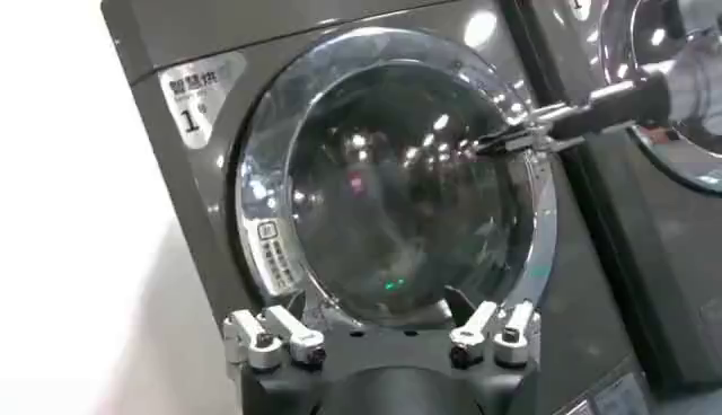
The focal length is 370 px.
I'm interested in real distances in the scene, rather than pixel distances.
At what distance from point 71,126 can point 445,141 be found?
57.3 centimetres

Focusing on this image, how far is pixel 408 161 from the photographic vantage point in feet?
2.096

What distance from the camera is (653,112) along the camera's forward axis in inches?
15.45

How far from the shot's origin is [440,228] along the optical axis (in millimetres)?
646

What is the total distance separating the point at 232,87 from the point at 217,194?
16.1cm

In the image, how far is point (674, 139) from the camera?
0.801m

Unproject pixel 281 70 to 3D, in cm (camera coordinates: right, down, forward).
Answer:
(-12.1, -21.4, 56.0)

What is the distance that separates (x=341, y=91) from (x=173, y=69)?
244 mm

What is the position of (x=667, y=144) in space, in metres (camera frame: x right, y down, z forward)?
(0.655, -0.145, 0.793)

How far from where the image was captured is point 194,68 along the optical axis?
0.538 m

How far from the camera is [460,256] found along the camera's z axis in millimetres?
647

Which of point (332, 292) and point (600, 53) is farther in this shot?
point (600, 53)

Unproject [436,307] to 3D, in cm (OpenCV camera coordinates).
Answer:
(12.0, 15.5, 60.6)

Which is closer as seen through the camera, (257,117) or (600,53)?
(257,117)

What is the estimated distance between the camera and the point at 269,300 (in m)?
0.515

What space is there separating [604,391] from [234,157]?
29.49 inches

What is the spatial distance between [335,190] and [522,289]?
0.352 metres

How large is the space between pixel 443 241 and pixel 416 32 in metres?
0.357

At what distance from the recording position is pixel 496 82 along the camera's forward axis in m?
0.662

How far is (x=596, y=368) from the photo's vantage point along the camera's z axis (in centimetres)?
66.6
